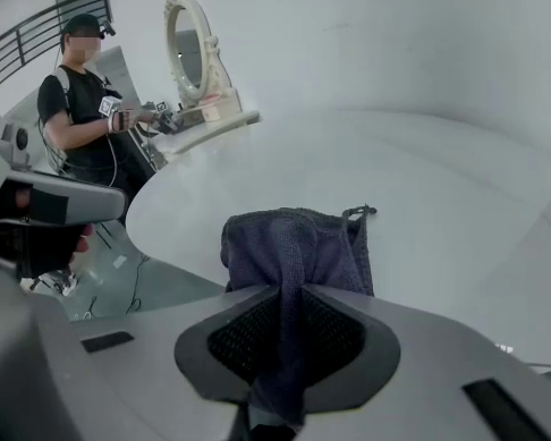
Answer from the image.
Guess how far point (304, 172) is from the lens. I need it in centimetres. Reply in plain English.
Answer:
Point (304, 172) is at a depth of 23.0 cm.
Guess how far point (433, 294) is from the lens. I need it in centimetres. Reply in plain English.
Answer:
Point (433, 294) is at a depth of 8.7 cm.
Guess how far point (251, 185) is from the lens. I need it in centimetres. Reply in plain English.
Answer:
Point (251, 185) is at a depth of 24.0 cm.
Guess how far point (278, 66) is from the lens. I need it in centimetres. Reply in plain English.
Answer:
Point (278, 66) is at a depth of 52.0 cm.
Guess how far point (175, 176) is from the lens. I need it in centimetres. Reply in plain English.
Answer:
Point (175, 176) is at a depth of 35.4 cm.
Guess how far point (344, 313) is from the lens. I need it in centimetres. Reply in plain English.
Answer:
Point (344, 313) is at a depth of 7.1 cm.
